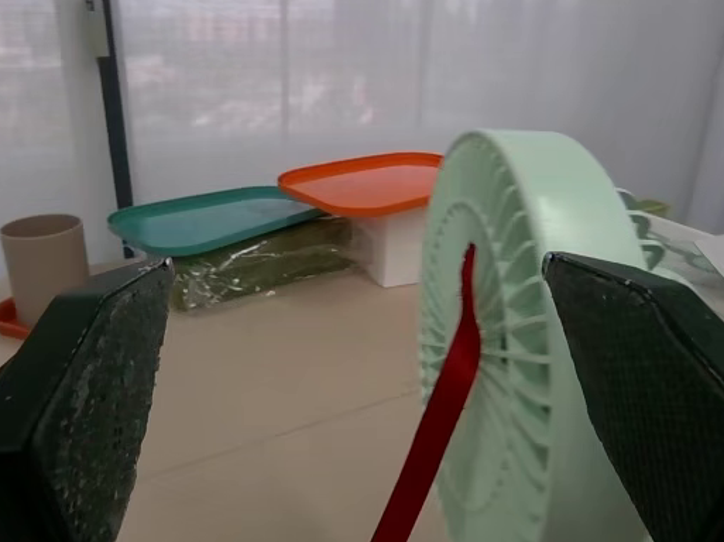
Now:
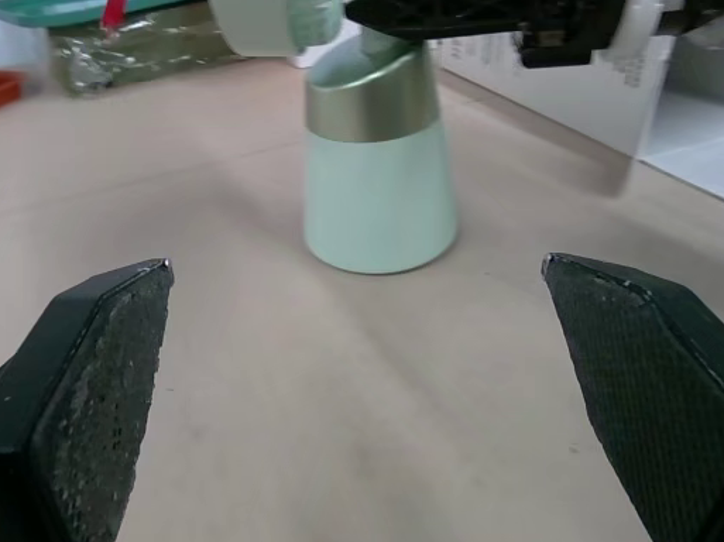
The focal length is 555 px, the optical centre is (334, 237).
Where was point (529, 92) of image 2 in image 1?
hidden
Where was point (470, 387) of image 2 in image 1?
out of view
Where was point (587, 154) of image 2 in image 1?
hidden
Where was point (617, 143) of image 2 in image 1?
hidden
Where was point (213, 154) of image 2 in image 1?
[343, 410]
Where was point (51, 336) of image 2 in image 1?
on the gripper
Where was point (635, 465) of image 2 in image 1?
on the gripper
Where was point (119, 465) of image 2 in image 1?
on the gripper
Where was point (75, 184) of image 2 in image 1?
[223, 441]
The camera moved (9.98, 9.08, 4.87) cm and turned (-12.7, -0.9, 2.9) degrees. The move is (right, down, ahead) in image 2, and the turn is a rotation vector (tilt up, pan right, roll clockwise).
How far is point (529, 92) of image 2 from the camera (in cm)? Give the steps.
Match in image 1: hidden, so can't triangulate
Depth by eye: about 41.4 cm
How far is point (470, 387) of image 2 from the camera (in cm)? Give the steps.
Match in image 1: out of view, so can't triangulate
Depth by eye: about 19.2 cm
